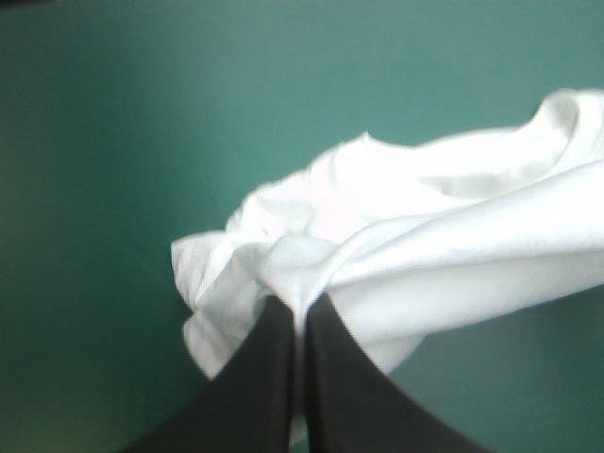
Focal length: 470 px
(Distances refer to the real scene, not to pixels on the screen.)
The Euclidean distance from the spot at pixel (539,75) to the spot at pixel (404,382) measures 26.4cm.
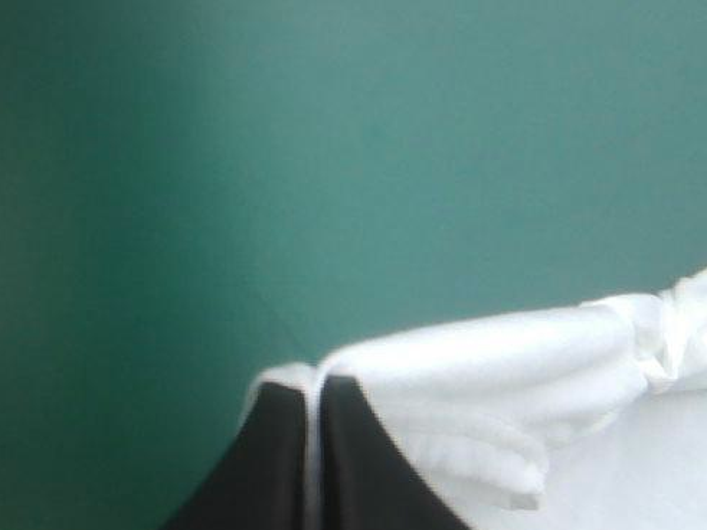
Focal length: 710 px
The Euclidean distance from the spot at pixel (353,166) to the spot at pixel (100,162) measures 12.7cm.
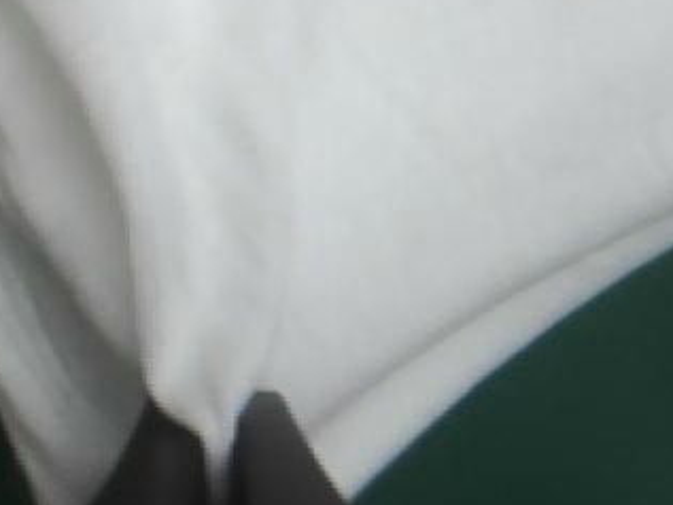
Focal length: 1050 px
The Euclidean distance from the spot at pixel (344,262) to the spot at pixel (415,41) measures 3.1cm.
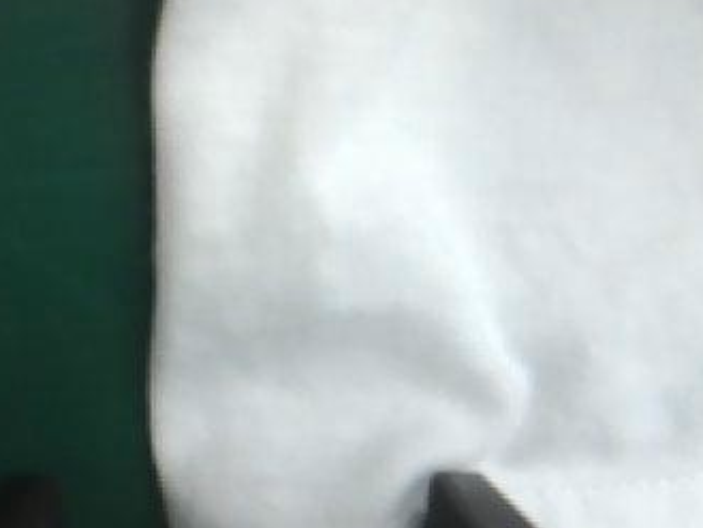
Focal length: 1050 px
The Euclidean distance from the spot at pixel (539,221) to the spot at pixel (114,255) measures 4.8cm.
